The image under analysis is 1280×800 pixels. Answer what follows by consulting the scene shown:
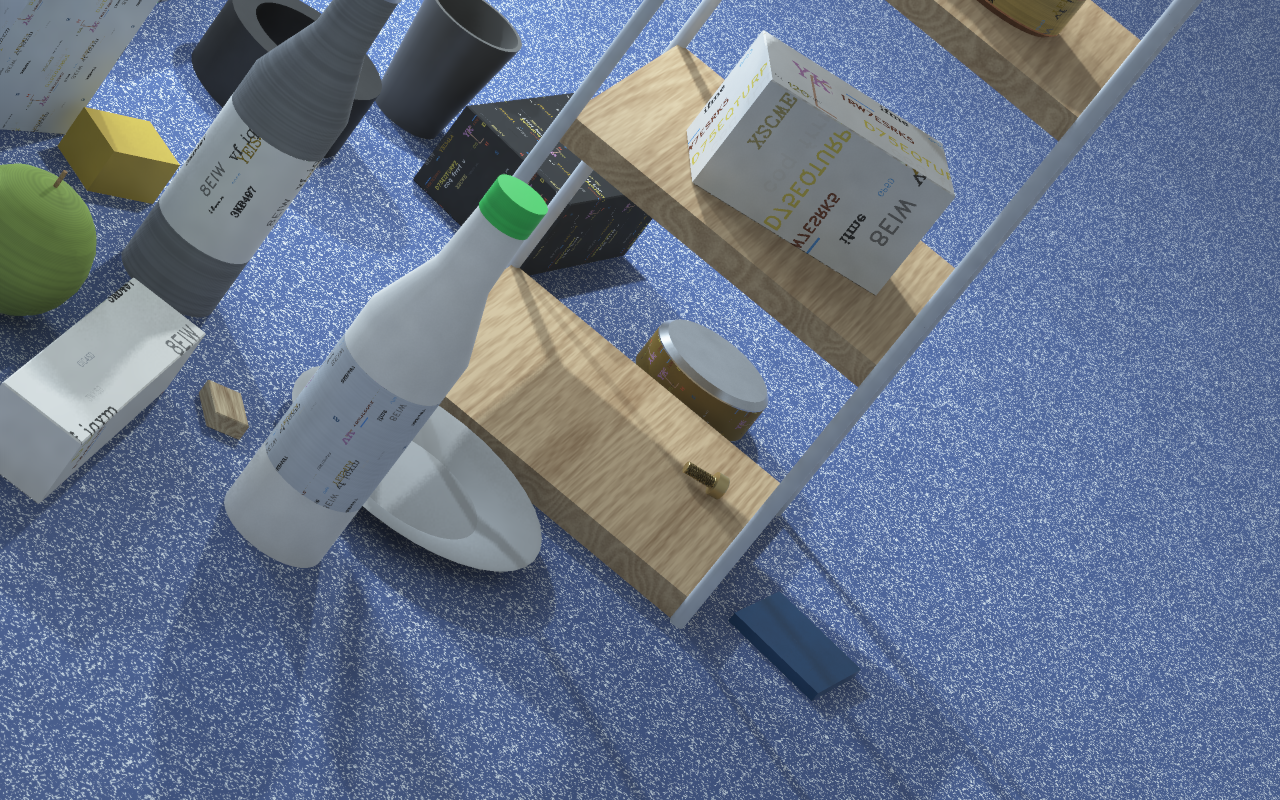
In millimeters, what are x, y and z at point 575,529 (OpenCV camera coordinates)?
(-37, 74, 2194)

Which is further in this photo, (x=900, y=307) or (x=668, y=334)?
(x=668, y=334)

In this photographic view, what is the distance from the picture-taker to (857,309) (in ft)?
7.105

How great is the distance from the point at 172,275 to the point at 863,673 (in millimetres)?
492

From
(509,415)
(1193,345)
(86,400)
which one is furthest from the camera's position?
(1193,345)

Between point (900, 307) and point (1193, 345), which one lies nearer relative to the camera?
point (900, 307)

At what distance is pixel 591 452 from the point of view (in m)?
2.257

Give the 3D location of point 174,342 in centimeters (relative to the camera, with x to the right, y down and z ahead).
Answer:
(-24.1, -3.0, 198.9)

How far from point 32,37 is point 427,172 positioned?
1.302 ft

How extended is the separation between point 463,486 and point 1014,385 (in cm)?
78.7

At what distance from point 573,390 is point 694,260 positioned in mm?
354

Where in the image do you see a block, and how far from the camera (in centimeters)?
(223, 409), 203.4 centimeters

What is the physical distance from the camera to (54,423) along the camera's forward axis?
1.850 metres

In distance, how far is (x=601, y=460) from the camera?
88.85 inches

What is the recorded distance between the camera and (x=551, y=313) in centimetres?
237.9

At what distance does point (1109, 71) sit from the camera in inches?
84.96

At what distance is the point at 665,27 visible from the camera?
2.987 m

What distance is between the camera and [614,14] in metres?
2.937
